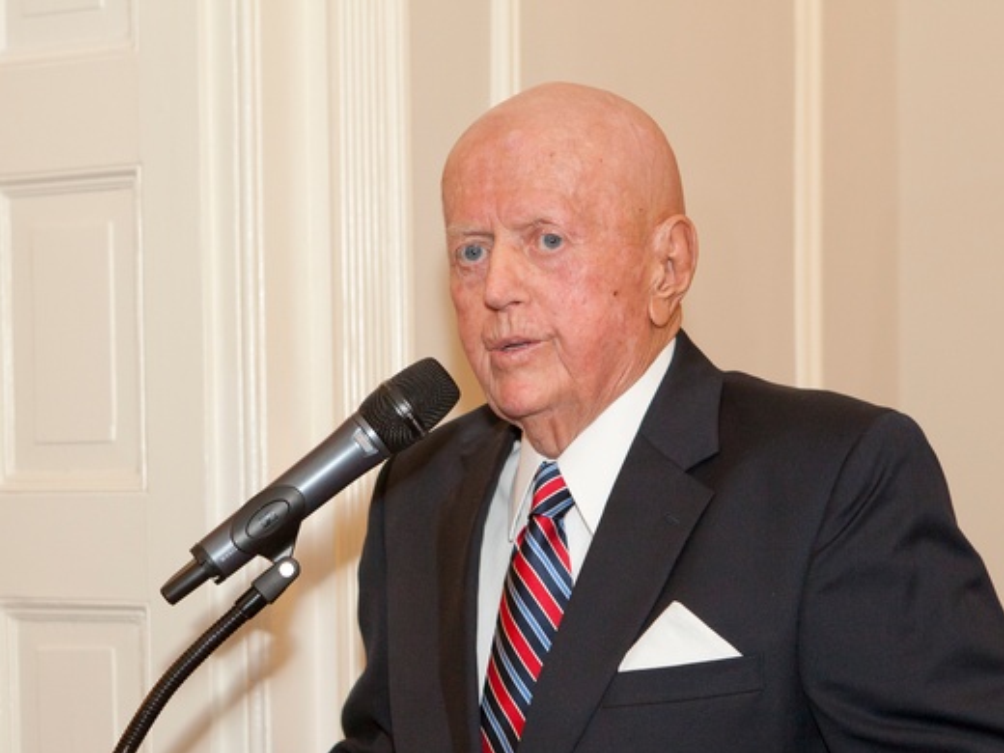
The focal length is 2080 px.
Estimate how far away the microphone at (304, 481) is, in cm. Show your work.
Edges: (167, 603), (443, 366)
Physical size parallel to the image plane ≈ 32.2 cm
Size in the image = √((443 − 167)² + (603 − 366)²) = 364 px
Distance from the camera = focal length × physical size ÷ size in the image = 2080 × 32.2 ÷ 364 = 184.0 cm
